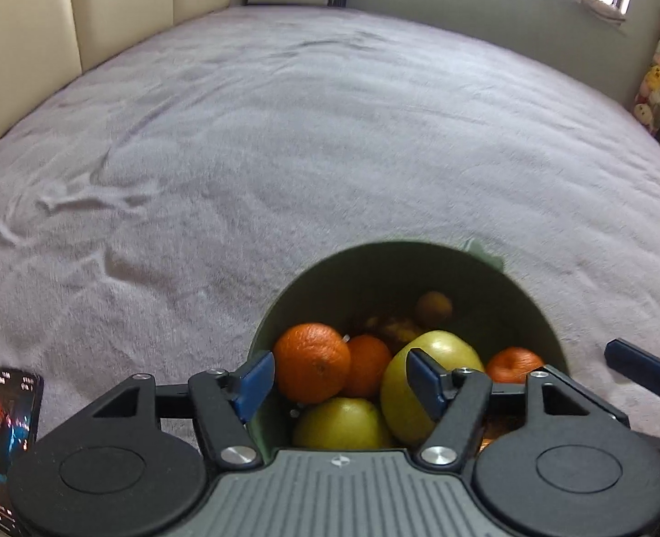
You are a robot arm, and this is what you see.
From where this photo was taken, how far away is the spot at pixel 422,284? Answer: Maybe 9.0 inches.
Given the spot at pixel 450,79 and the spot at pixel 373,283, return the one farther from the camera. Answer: The spot at pixel 450,79, I'd say.
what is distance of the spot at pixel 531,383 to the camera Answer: The spot at pixel 531,383 sits about 3.3 inches away.
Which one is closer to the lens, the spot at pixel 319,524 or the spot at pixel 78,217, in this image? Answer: The nearer one is the spot at pixel 319,524.
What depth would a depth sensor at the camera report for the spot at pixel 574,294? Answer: Roughly 11.5 inches from the viewpoint.
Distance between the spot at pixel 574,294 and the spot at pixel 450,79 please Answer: Looks like 22.4 inches.
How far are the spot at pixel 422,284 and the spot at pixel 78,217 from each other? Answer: 14.5 inches
